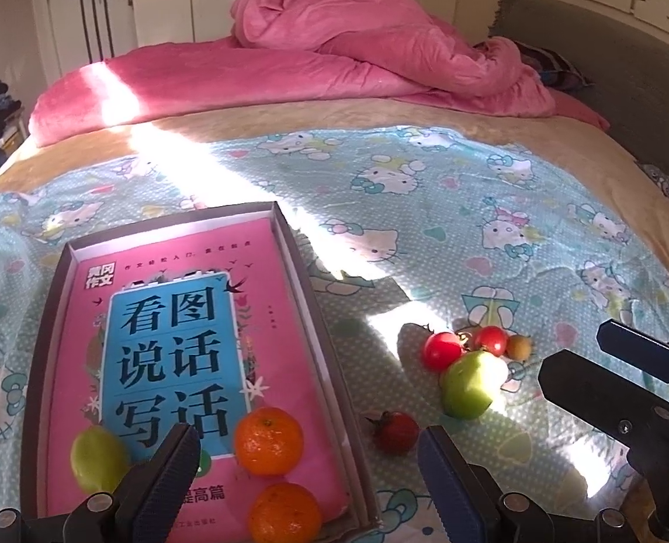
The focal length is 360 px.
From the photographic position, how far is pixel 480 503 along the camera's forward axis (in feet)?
0.222

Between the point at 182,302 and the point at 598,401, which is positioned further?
the point at 182,302

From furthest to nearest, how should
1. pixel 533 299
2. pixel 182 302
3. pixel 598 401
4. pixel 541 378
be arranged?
pixel 533 299, pixel 182 302, pixel 541 378, pixel 598 401

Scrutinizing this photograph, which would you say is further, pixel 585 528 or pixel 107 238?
pixel 107 238

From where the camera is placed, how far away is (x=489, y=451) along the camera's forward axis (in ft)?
0.729

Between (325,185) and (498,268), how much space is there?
0.235 m

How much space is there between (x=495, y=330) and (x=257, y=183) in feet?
1.085

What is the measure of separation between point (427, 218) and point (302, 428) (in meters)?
0.296

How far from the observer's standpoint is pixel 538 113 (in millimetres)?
934

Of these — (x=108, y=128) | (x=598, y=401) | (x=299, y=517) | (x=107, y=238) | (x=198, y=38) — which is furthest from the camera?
(x=198, y=38)

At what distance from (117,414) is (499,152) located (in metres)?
0.668

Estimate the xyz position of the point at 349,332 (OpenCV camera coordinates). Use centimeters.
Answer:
(1.2, 4.9, 29.0)

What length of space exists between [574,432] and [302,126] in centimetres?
58.1

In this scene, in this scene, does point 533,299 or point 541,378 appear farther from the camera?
point 533,299

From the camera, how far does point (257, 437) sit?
0.178m

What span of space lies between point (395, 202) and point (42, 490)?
1.511 feet

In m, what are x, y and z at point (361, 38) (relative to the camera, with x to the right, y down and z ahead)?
(0.074, -0.583, 0.759)

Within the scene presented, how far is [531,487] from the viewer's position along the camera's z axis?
19.8 centimetres

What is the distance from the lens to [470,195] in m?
0.476

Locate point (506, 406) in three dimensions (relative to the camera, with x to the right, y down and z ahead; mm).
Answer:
(140, 102, 251)

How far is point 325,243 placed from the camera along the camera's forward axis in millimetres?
369

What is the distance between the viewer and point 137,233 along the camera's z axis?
0.323 m

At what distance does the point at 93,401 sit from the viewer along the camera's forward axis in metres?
0.212
